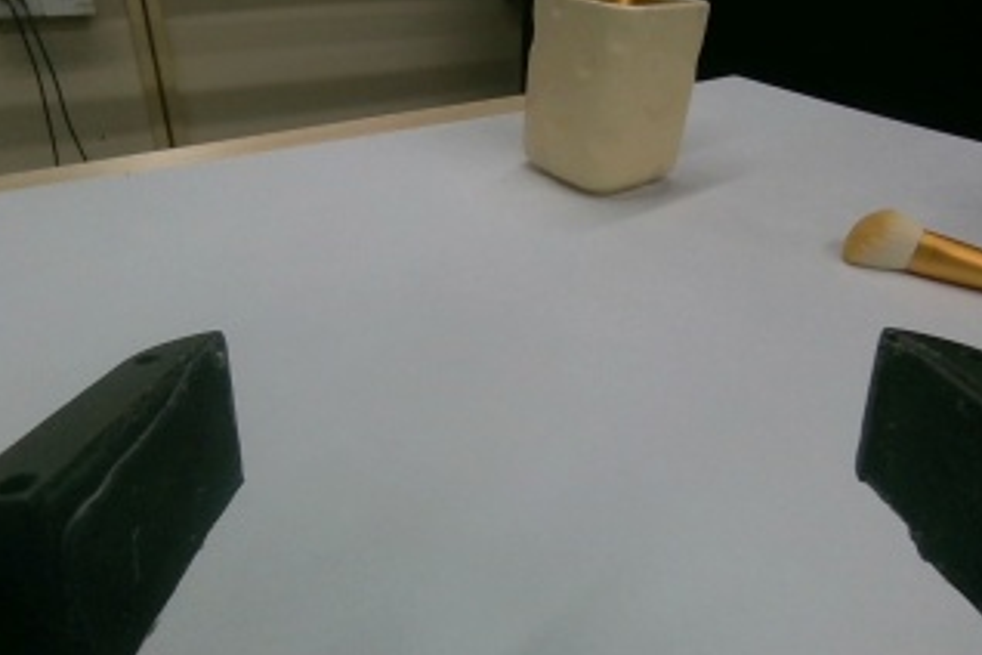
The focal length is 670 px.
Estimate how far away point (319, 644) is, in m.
0.165
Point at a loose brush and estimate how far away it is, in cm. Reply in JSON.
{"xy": [980, 270], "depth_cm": 32.9}
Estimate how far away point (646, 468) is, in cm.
22.1
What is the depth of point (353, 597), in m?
0.176
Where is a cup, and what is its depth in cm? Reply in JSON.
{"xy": [612, 84], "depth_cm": 37.0}
